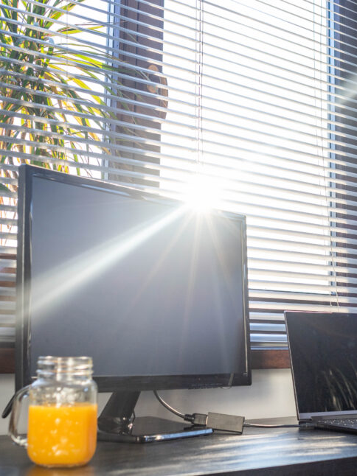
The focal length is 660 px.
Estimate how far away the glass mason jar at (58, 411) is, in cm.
89.4
